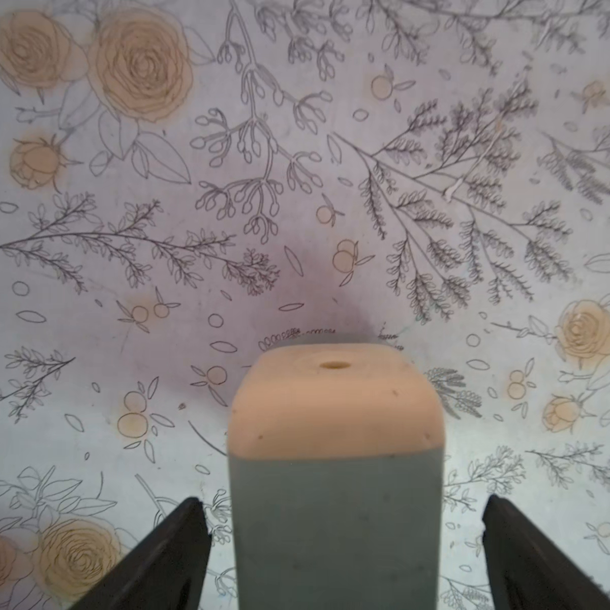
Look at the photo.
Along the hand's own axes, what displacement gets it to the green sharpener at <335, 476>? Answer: left by 0.3 centimeters; up by 2.3 centimeters; back by 0.9 centimeters
